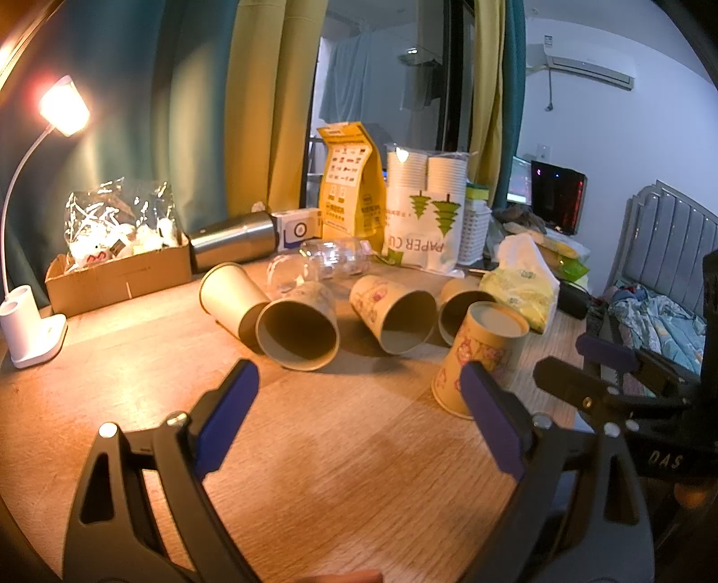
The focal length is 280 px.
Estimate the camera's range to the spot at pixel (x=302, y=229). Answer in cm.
The spot at pixel (x=302, y=229) sits about 57.1 cm away.
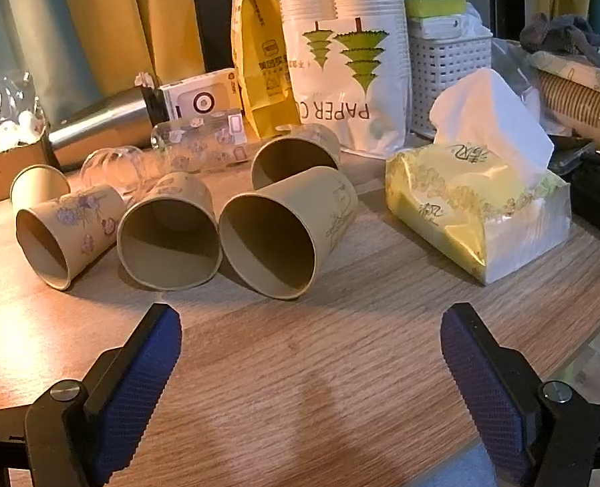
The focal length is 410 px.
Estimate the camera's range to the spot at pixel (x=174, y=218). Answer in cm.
The spot at pixel (x=174, y=218) sits about 31.0 cm away.
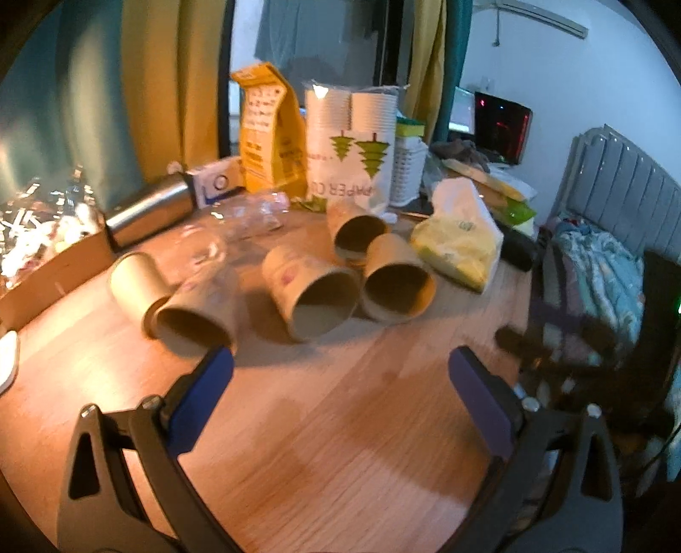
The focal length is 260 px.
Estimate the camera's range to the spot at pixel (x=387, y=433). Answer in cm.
The spot at pixel (x=387, y=433) sits about 17.2 cm away.
